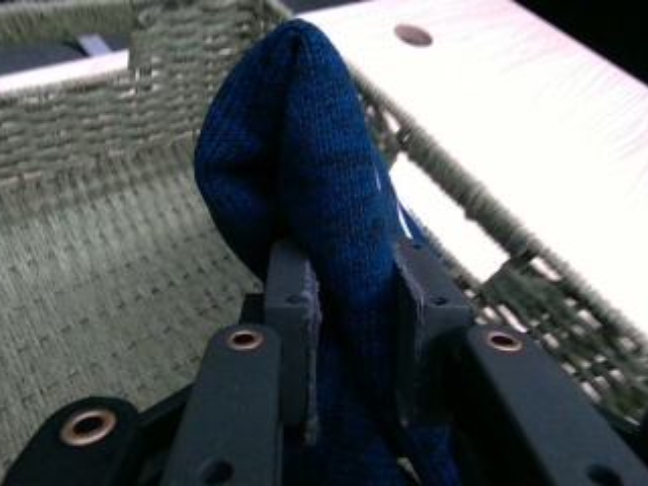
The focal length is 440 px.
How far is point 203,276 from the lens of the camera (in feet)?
0.90

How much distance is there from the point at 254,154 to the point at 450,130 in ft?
1.21

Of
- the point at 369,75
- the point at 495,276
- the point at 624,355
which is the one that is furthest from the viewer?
the point at 369,75

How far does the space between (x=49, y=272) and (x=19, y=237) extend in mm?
33

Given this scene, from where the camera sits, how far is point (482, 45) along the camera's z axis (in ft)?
1.85

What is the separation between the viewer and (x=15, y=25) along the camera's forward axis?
21.3cm

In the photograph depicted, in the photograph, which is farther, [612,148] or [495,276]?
[612,148]

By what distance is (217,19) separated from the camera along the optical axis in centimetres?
27.8

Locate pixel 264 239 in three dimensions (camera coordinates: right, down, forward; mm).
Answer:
(-16, -1, 117)

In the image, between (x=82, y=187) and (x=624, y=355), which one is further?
(x=82, y=187)

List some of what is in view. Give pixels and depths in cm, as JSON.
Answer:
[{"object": "cloth", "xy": [325, 173], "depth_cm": 8.8}, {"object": "table", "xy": [588, 152], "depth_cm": 47.4}]

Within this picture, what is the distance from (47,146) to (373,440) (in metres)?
0.28

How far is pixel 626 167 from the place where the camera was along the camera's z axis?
0.47 m

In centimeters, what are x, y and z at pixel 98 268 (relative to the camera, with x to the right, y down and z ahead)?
(-13.8, 1.5, 26.1)

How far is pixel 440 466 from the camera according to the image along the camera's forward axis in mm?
91

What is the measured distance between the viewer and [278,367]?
0.211 ft

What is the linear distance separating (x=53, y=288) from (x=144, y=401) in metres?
0.09

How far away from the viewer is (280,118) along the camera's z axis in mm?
102
